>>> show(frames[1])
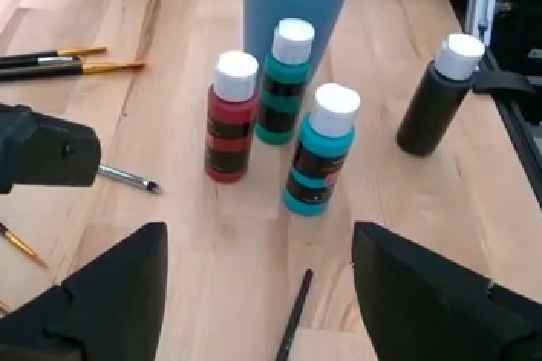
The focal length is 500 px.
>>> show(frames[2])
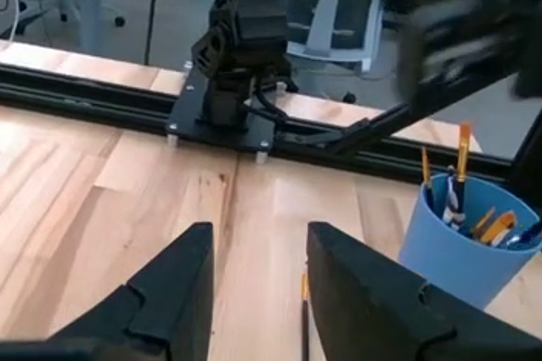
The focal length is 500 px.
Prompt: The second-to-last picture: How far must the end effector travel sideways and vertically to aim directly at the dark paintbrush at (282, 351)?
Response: 2.8 cm to the right; 14.8 cm down

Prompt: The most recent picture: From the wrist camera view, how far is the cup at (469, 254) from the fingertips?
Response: 26.8 cm

